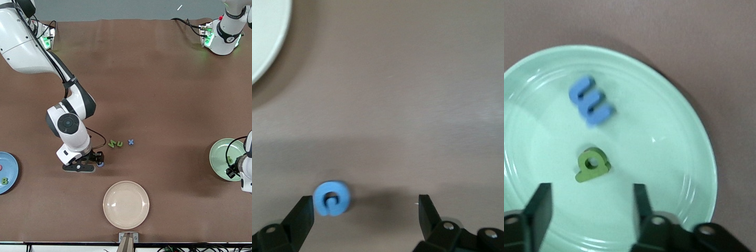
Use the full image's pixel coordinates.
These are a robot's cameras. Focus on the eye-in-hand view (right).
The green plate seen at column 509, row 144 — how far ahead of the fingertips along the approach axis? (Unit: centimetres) 8.3 cm
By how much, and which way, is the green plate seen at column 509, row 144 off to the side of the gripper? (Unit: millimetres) left: 81 mm
